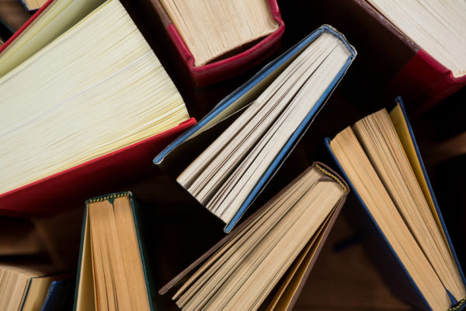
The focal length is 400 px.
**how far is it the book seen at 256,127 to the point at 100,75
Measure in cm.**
10.3 centimetres

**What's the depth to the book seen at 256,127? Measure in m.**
0.226 metres

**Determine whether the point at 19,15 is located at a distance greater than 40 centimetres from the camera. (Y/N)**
N

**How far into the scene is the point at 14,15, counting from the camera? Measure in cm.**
32.3 centimetres

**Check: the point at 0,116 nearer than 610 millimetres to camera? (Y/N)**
Y

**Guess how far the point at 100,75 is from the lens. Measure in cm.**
24.6 centimetres

